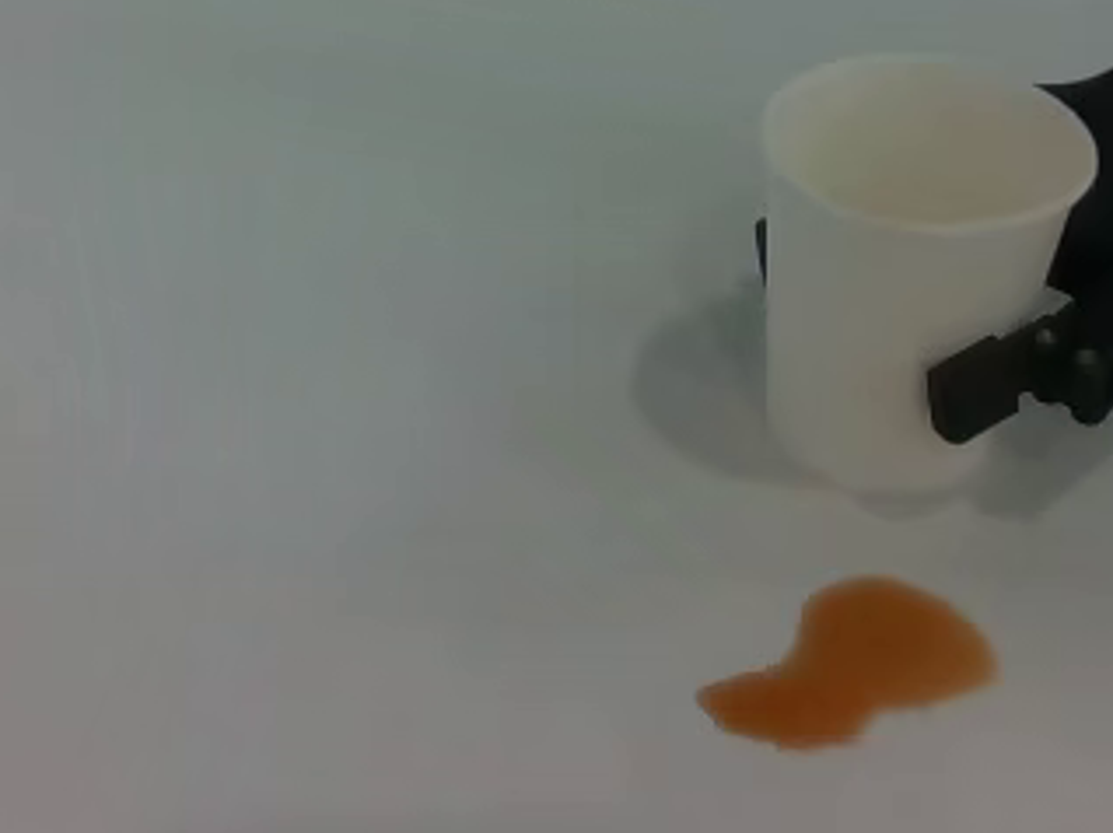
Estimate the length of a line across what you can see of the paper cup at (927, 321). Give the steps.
Actual size ~ 9.8 cm
Opposite edges: (927, 57), (927, 491)
Size in the image = 491 - 57 = 434 px
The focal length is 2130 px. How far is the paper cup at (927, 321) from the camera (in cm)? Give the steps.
Distance from the camera = focal length * actual size / size in the image = 2130 * 9.8 / 434 = 48.1 cm
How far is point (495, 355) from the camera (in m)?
0.51
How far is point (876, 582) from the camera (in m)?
0.46
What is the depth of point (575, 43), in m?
0.64
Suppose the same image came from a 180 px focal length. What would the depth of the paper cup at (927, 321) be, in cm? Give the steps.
Distance from the camera = focal length * actual size / size in the image = 180 * 9.8 / 434 = 4.1 cm
